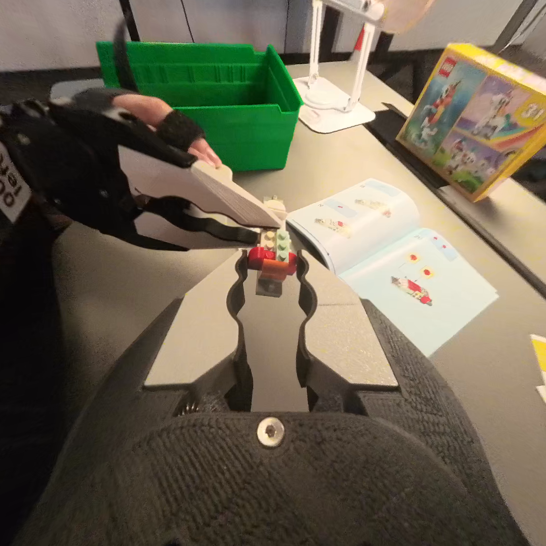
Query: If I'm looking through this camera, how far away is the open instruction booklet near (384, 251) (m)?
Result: Seen from the camera, the open instruction booklet near (384, 251) lies at a depth of 0.31 m.
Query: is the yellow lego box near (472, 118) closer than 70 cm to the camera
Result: yes
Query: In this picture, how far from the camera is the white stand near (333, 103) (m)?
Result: The z-distance from the camera to the white stand near (333, 103) is 0.51 m.
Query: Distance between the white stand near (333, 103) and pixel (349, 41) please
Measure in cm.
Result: The estimated distance from pixel (349, 41) to the white stand near (333, 103) is 285 cm.
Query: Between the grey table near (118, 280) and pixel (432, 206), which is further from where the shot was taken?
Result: Comparing pixel (432, 206) with the grey table near (118, 280), the object at greater depth is pixel (432, 206).
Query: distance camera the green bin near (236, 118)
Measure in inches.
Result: The green bin near (236, 118) sits 12 in from the camera.
